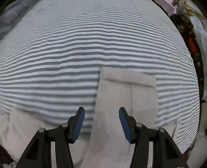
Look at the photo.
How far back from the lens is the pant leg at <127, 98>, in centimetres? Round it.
about 19 centimetres
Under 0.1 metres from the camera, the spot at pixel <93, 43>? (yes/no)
no
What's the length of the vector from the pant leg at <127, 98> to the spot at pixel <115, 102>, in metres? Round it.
about 0.03 metres
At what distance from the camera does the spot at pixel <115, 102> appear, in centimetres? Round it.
about 19 centimetres
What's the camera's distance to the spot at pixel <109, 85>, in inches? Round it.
about 8 inches
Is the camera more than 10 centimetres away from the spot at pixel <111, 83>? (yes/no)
yes
